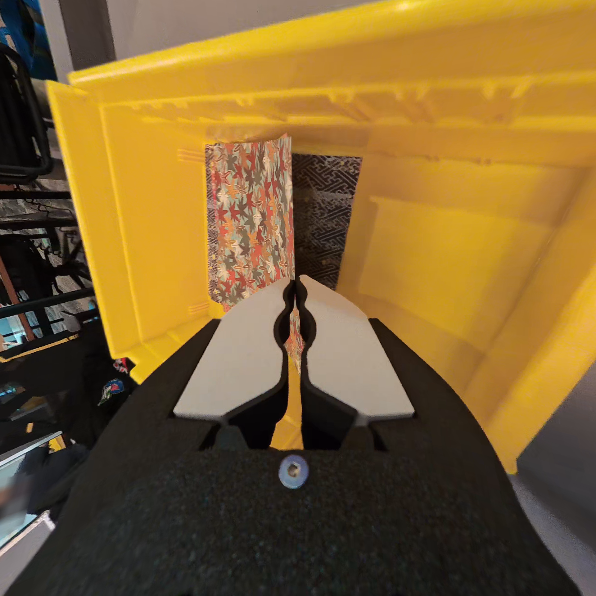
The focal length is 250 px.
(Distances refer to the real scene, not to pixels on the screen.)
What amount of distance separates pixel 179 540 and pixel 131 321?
24.4cm

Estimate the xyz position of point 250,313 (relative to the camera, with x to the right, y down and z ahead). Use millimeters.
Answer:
(-18, 6, 98)

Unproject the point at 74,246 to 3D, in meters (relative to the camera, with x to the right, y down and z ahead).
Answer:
(-2.047, -0.471, 2.295)

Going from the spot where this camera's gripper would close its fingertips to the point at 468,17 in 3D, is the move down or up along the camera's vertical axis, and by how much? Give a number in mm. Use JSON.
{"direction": "up", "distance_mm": 42}

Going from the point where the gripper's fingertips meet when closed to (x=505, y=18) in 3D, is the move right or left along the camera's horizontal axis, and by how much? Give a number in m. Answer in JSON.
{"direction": "right", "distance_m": 0.038}

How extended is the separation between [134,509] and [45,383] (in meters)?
1.709

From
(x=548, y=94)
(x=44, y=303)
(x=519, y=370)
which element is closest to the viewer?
(x=548, y=94)

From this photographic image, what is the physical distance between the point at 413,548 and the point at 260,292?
0.293ft

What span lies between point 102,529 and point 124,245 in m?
0.220

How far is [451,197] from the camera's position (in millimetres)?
136

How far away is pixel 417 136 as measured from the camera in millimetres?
109

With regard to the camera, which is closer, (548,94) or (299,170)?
(548,94)

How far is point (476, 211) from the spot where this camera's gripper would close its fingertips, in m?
0.102

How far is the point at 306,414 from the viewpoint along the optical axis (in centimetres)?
7.6

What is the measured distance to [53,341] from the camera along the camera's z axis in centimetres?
118.9

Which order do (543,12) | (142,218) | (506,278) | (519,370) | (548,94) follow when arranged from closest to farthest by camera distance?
(543,12) < (548,94) < (519,370) < (506,278) < (142,218)

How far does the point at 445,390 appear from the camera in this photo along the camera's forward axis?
0.226 ft

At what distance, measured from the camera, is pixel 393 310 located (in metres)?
0.173

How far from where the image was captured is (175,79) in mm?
103

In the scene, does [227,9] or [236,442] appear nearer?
[236,442]

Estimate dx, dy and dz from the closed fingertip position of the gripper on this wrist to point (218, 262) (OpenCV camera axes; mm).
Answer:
(-83, -28, 120)

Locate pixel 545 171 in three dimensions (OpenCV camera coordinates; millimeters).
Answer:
(112, -57, 113)

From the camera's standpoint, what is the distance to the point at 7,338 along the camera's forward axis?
1833 millimetres

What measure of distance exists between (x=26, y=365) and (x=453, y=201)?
1.696 metres

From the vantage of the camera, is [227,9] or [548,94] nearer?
[548,94]

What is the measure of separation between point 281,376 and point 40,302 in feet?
2.934

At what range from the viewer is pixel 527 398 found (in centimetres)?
10.3
